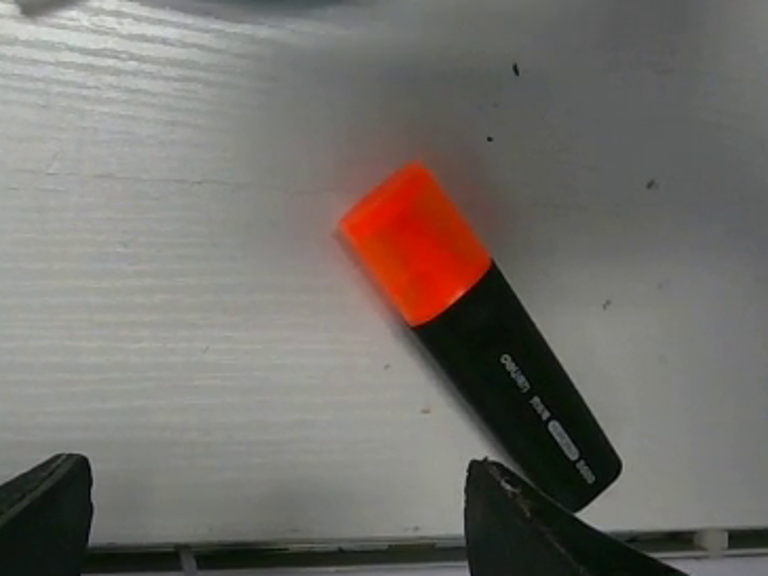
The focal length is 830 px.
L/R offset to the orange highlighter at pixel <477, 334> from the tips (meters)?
Maybe 0.049 meters right.
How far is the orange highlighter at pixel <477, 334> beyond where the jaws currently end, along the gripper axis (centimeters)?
Roughly 6.1 centimeters.
